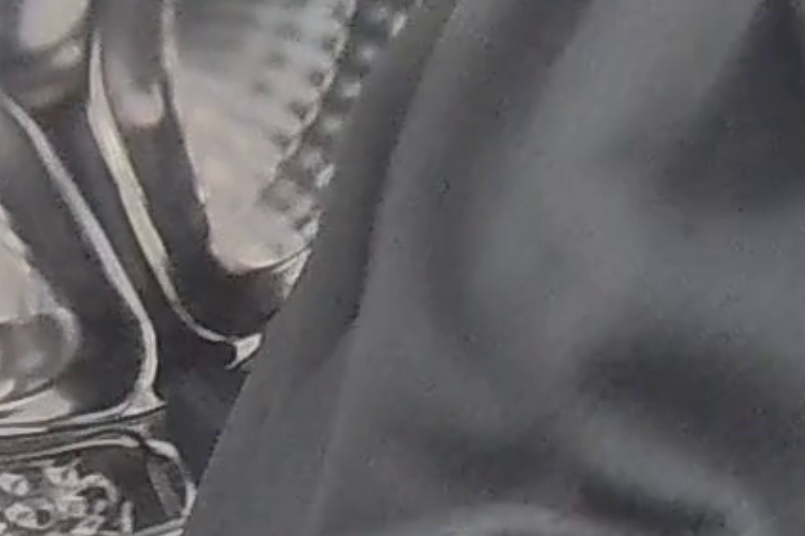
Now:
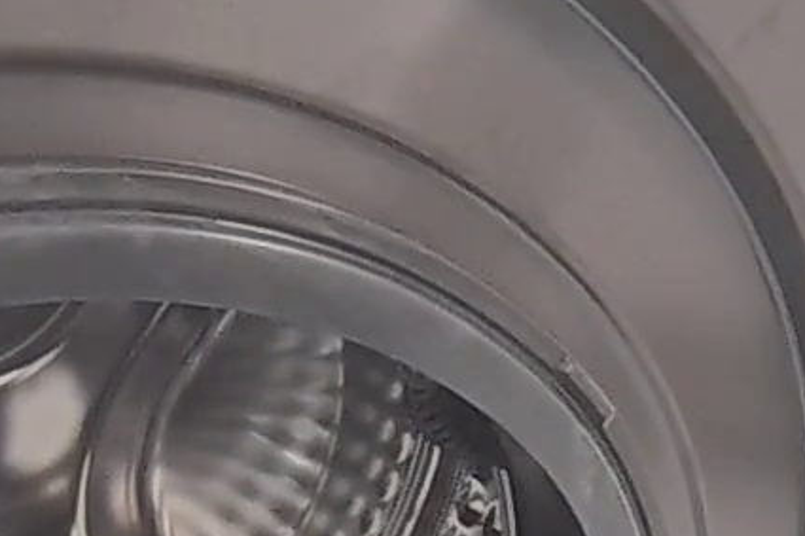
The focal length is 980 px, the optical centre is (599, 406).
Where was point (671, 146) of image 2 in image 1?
out of view
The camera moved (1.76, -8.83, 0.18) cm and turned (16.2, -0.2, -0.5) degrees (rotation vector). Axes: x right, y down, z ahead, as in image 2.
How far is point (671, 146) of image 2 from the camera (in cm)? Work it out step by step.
In image 1: out of view, so can't triangulate
Depth ≈ 22.1 cm
